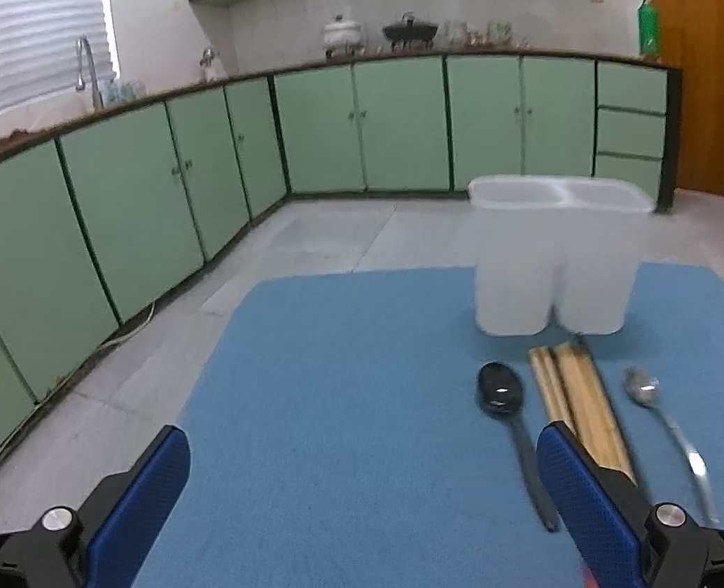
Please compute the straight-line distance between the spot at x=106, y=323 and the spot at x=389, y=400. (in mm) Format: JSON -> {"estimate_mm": 1293}
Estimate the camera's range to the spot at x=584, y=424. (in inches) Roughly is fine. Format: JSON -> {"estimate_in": 10}
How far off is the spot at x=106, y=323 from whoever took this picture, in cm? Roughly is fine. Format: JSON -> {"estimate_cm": 126}
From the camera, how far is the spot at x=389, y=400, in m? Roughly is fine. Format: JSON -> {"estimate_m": 0.31}
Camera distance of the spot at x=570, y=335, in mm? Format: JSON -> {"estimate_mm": 347}
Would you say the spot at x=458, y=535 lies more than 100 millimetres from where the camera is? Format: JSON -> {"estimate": true}
